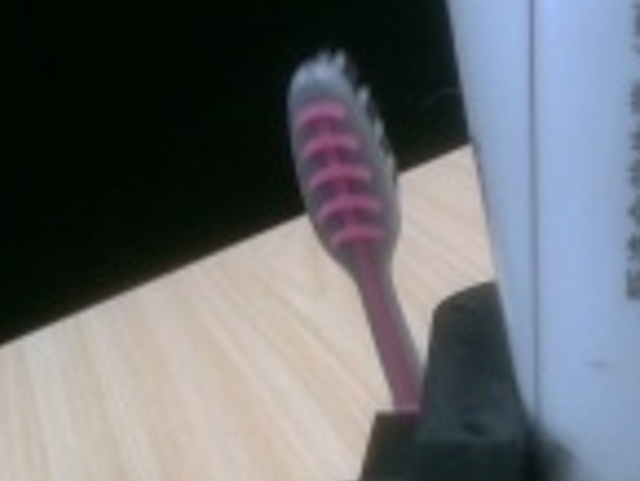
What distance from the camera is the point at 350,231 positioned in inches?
5.40

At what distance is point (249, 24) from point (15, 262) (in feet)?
0.617

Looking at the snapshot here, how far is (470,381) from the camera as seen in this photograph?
8.2 centimetres

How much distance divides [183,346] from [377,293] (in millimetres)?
307

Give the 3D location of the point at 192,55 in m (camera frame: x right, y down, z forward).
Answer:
(-0.068, -0.103, 0.563)

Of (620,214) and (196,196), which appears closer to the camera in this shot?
(620,214)

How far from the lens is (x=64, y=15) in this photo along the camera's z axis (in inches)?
21.39

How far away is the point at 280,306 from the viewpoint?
44.3 centimetres

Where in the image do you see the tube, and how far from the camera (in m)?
(624, 209), 0.068 m

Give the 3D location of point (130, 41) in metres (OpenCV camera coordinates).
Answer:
(-0.099, -0.107, 0.554)

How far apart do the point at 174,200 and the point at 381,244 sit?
45.7cm

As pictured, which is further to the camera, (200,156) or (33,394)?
(200,156)

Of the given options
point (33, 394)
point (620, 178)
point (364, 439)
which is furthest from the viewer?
point (33, 394)

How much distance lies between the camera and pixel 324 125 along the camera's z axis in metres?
0.133

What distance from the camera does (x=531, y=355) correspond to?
0.077 metres

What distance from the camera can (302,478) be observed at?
13.48 inches

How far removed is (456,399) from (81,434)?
350 millimetres

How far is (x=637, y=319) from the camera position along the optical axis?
71mm
